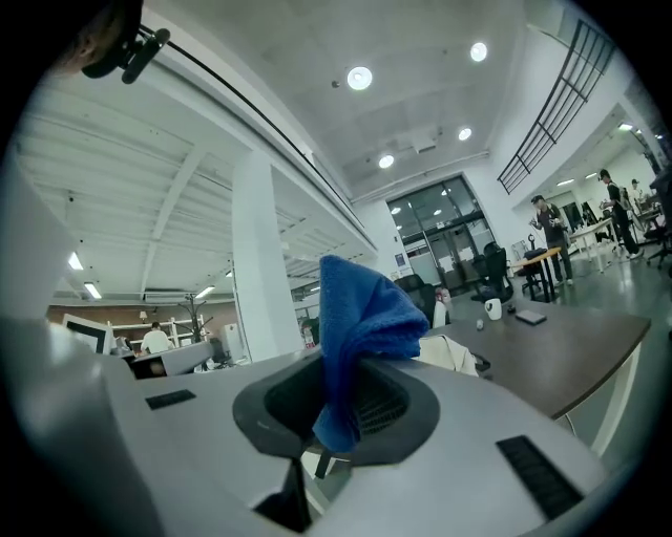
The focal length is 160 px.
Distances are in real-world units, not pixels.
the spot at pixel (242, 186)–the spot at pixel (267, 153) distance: 0.49 meters
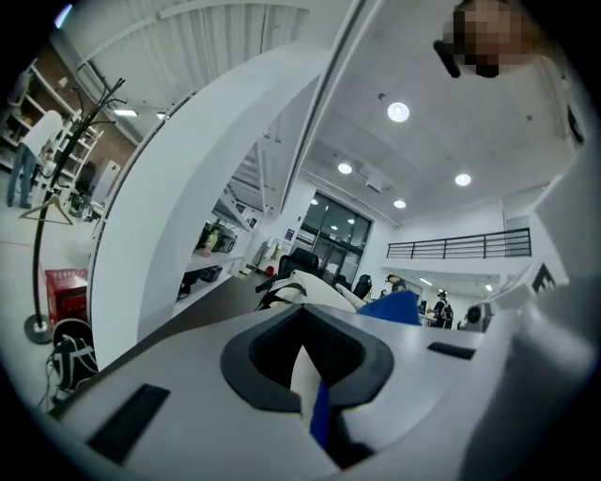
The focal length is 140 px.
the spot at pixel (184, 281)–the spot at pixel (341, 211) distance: 6.71 meters
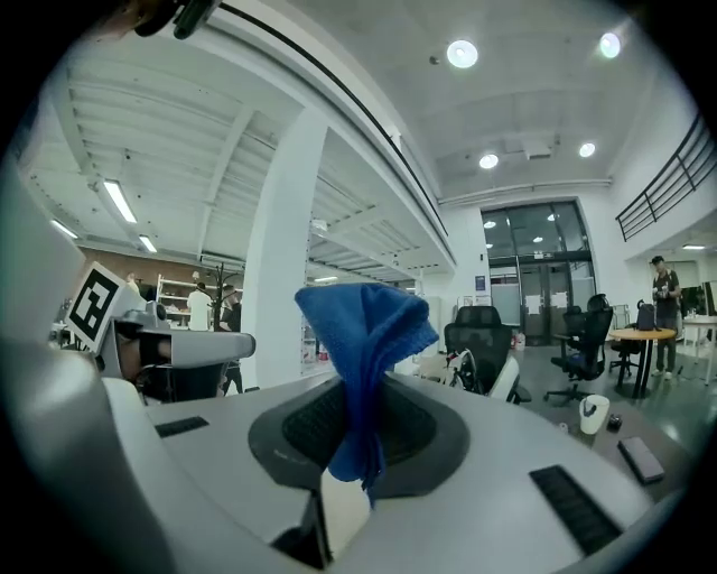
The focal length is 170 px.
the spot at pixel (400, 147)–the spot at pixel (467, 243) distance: 3.49 meters
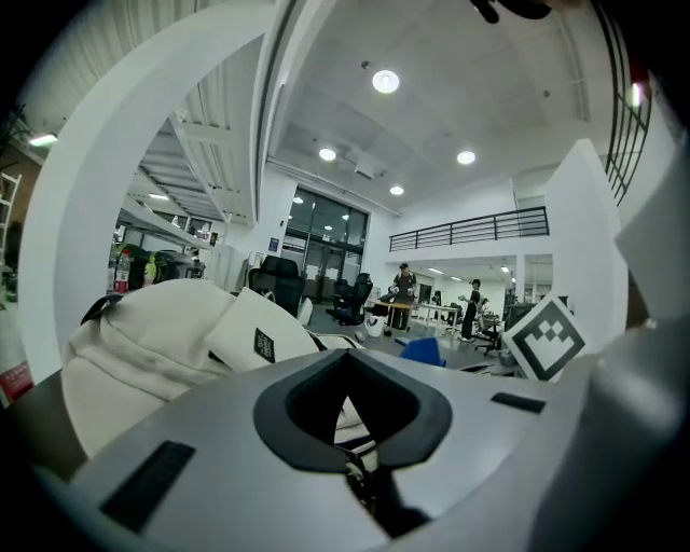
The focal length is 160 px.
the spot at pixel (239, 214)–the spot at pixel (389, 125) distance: 5.27 meters
